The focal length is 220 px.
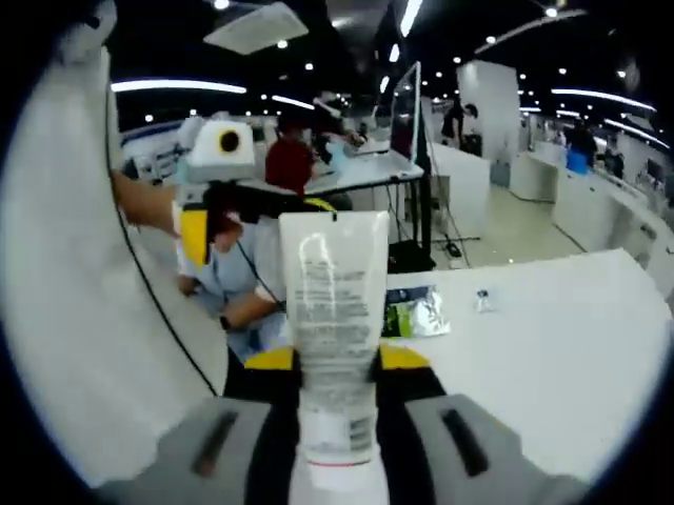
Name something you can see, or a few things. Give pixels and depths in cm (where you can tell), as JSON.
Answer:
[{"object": "white tube", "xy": [333, 315], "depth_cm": 9.7}, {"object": "green-and-white sachet", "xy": [417, 312], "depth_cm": 34.2}, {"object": "tiny clear bottle", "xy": [481, 302]}, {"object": "matte white table", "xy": [549, 336]}]

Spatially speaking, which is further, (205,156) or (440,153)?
(440,153)

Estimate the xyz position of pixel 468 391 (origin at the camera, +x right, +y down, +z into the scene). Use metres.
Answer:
(0.167, 0.183, 0.203)

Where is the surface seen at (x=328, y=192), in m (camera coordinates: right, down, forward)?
(-0.023, -0.125, 0.464)

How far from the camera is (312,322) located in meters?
0.098

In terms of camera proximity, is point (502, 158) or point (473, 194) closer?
point (473, 194)

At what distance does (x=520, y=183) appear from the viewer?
2337mm

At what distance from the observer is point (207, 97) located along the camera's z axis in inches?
118.96

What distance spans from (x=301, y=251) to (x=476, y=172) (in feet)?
6.218

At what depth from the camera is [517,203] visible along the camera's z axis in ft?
7.598

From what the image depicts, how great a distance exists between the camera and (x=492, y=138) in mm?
2864

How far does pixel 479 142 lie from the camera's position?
314.1cm

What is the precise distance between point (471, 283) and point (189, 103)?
503.8cm

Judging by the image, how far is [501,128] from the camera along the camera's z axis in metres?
2.631

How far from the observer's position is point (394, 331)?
1.043 feet

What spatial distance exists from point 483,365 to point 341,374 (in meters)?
0.256

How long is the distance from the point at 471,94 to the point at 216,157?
4650 millimetres

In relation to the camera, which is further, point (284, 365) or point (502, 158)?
point (502, 158)
